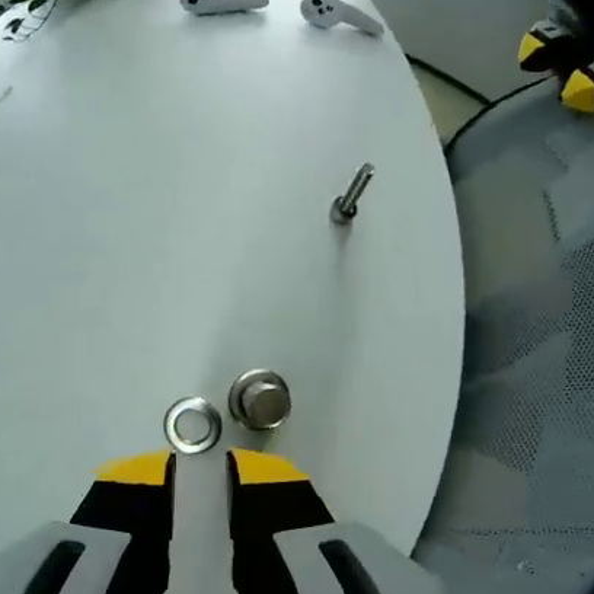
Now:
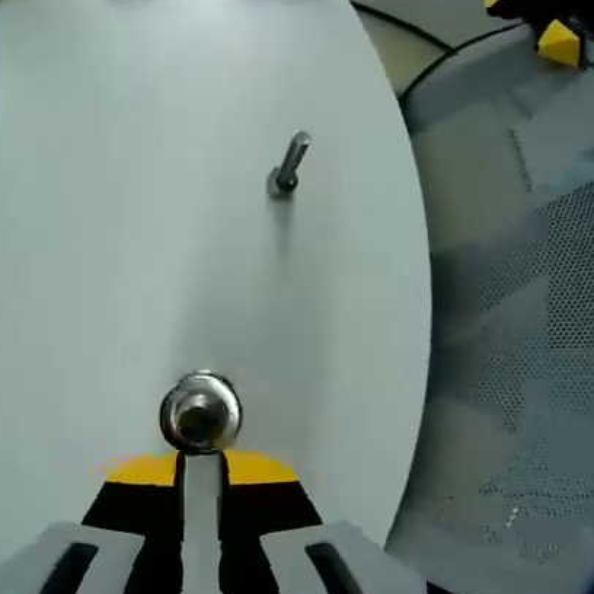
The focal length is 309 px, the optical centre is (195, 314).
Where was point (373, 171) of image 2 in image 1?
[419, 211]
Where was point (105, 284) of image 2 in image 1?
[174, 280]
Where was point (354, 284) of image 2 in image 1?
[398, 309]
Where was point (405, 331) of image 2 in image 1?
[439, 357]
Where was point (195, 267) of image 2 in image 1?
[261, 275]
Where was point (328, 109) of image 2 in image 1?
[383, 153]
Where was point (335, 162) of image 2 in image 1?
[387, 200]
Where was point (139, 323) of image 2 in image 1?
[202, 320]
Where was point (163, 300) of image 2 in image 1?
[228, 302]
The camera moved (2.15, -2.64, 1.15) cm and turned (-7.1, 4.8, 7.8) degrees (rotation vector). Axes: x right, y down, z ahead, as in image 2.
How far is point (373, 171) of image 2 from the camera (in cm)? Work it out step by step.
Match in image 1: (419, 211)
Lens distortion: too large to triangulate
Depth by eye ~ 18.9 cm
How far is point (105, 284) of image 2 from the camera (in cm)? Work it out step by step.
Match in image 1: (174, 280)
Lens distortion: small
Without the rotation = (174, 280) rotated by (7.1, -4.8, -7.8) degrees = (140, 245)
Disparity in y = 245 - 284 = -39 px
Pixels from centre = 245 - 314 = -69 px
Depth = (focal length * move down - pixels from centre * move ahead) / disparity = (309 * (-2.64) - (-69) * 1.15) / (-39) = (-815.76 - (-79.35)) / (-39) = -736.41 / (-39) = 18.9 cm
